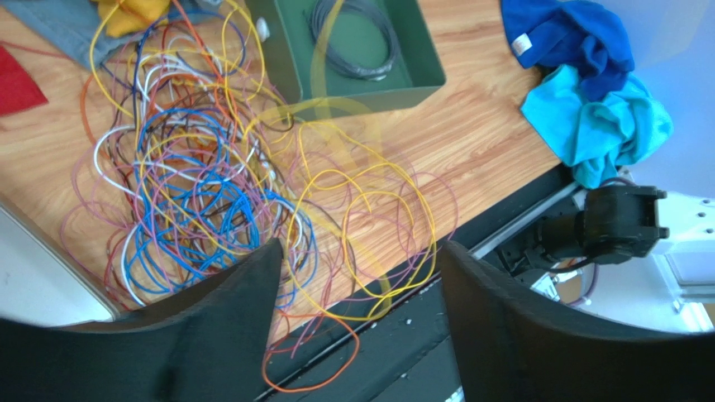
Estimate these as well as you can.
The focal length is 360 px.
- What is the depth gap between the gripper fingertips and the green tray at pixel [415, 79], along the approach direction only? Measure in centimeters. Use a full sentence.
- The approach-axis offset between the TCP and the green tray is 35.5 centimetres.
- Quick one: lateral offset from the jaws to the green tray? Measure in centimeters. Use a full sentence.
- The left/right displacement of the green tray relative to the tool tip is 6.8 centimetres right.
